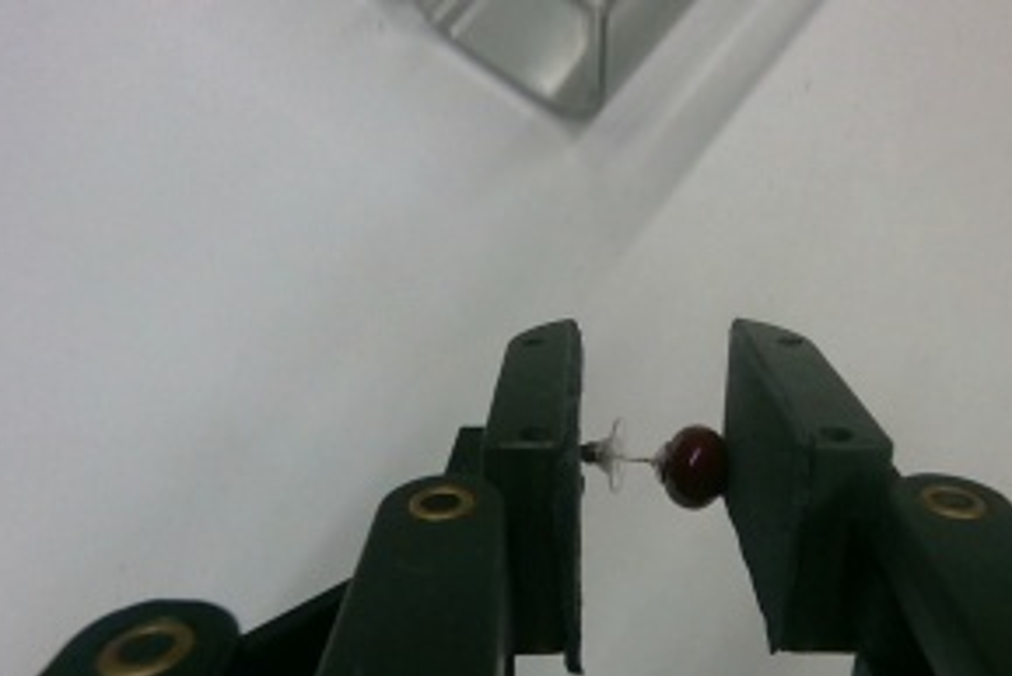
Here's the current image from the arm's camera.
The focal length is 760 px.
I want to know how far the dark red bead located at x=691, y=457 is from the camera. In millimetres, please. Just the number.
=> 108
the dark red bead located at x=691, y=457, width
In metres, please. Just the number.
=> 0.011
